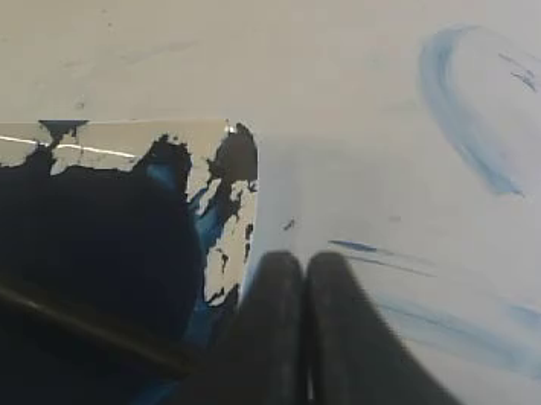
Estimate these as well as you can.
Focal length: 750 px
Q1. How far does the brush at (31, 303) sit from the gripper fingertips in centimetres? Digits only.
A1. 22.5

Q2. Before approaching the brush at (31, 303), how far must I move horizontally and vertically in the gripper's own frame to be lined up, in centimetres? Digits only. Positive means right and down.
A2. (-10.6, 11.0)

